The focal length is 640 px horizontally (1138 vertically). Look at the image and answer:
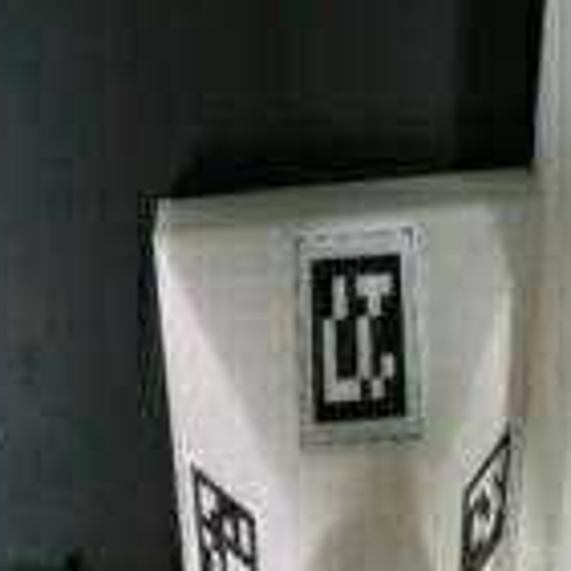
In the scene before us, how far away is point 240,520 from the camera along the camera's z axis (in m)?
0.145

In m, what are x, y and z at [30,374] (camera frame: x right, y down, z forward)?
(-0.061, 0.012, 0.159)

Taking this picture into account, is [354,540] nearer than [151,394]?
Yes

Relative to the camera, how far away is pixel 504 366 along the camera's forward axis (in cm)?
14.0

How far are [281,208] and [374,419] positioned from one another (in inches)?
1.29

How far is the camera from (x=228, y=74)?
0.140 m

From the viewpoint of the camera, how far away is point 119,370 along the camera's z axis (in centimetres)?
15.9

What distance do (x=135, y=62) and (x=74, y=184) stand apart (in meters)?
0.022

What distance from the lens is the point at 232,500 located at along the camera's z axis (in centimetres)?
14.4

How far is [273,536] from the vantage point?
0.141 metres

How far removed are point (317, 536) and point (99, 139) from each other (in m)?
0.068

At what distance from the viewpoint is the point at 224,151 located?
144 millimetres

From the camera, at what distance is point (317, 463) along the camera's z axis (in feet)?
0.446

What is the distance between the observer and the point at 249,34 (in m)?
0.138

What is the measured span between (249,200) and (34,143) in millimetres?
46

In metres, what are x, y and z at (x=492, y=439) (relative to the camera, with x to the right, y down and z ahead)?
(0.047, 0.020, 0.143)

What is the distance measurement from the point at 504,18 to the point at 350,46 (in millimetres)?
34

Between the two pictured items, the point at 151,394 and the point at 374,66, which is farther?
the point at 151,394

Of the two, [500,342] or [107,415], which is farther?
[107,415]

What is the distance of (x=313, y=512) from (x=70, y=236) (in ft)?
0.214

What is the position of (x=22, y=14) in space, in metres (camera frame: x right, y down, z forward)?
(-0.053, -0.031, 0.136)
